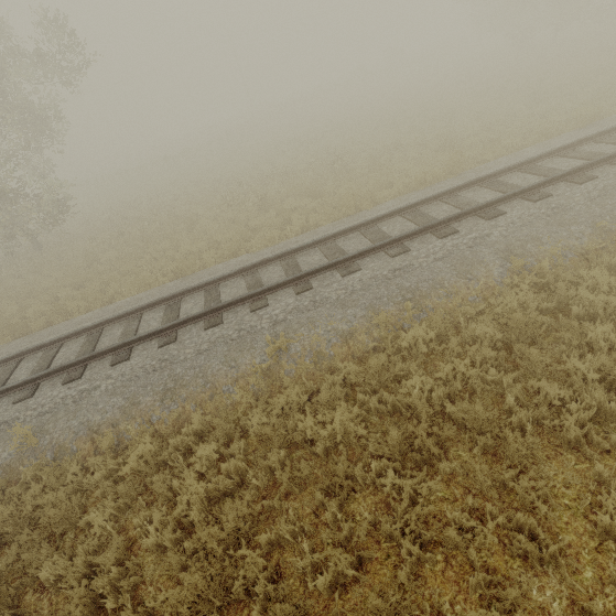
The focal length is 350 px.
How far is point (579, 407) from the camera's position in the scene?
15.0 ft

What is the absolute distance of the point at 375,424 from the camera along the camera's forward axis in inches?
216

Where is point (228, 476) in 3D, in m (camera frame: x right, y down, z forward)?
(-1.20, 2.54, 5.30)

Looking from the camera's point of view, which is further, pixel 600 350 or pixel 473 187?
pixel 473 187

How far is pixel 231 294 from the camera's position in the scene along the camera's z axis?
347 inches

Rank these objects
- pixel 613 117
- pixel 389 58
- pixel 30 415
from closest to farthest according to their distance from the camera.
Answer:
1. pixel 30 415
2. pixel 613 117
3. pixel 389 58

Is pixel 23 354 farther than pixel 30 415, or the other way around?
pixel 23 354

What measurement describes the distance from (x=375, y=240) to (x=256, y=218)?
23.7 ft

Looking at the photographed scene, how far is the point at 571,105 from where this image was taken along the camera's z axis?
48.4 feet

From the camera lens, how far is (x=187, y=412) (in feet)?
21.3

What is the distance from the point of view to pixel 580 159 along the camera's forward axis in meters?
9.53

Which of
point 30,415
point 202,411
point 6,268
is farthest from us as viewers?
point 6,268

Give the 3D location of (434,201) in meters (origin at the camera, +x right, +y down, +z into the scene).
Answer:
(3.51, -2.97, 9.81)

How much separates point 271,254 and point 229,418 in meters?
5.47

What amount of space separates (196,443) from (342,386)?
8.96ft

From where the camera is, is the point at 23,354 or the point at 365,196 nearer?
the point at 23,354

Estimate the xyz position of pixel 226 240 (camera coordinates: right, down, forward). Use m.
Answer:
(-3.11, -2.56, 13.43)

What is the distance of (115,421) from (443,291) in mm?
6735

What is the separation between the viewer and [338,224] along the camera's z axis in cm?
1105

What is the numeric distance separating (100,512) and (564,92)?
76.2 ft

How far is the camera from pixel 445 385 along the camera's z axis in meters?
5.70

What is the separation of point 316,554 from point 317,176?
15796mm

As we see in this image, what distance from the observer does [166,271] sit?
12.9 meters
